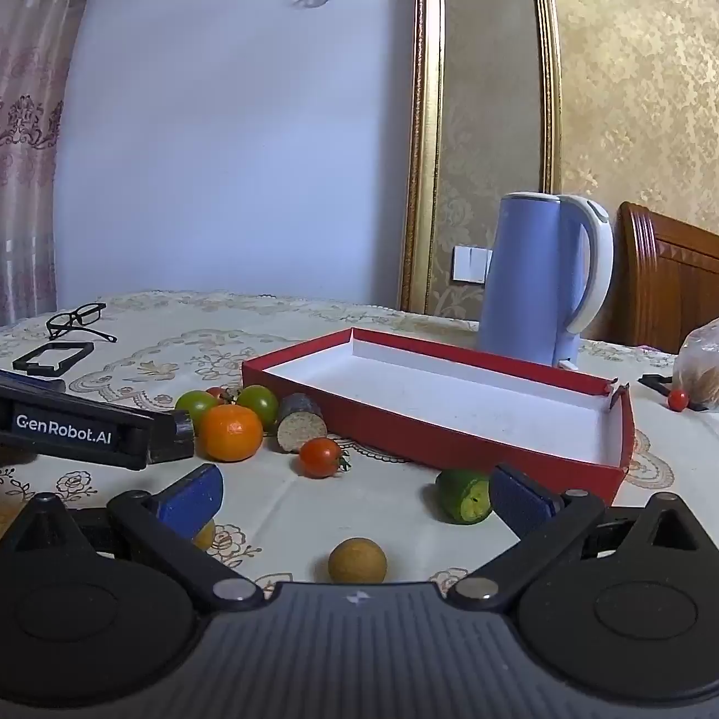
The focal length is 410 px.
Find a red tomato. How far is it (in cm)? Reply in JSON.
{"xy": [322, 458], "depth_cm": 25.7}
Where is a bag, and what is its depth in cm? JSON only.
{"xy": [709, 378], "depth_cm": 36.5}
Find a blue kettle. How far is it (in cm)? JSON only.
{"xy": [541, 300], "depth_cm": 47.9}
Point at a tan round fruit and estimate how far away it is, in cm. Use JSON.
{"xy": [356, 560], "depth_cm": 16.6}
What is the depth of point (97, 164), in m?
1.066
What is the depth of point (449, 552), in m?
0.198
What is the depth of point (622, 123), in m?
0.899
